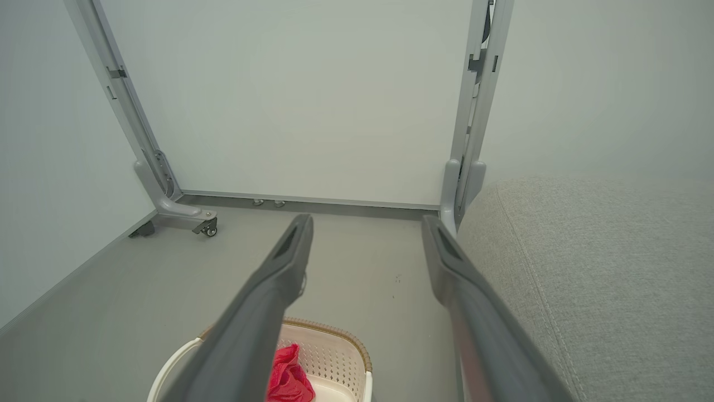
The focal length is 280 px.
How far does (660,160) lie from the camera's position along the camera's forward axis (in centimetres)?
66.6

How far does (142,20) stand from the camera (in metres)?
0.702

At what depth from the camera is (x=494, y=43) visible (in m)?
0.610

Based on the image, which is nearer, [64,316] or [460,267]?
[460,267]

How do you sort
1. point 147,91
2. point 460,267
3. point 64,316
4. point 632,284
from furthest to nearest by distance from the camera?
1. point 147,91
2. point 64,316
3. point 632,284
4. point 460,267

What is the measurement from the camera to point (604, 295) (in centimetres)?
25.6

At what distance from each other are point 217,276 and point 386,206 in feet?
1.770

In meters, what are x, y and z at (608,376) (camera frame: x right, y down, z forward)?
(0.201, 0.141, 0.206)

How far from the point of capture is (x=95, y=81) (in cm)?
67.7

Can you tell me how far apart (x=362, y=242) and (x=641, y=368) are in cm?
67.3

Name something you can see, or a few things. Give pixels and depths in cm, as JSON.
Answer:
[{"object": "basket", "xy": [334, 349], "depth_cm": 46.2}]

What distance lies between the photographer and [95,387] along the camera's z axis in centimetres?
52.8

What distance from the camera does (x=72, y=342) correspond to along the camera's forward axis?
0.612m

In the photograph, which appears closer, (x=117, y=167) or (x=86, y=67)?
(x=86, y=67)

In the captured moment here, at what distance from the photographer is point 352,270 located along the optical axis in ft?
2.465

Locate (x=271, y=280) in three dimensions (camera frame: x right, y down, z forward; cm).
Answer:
(-2.4, 2.3, 7.8)

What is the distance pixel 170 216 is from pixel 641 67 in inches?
52.66

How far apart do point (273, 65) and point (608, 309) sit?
795 mm
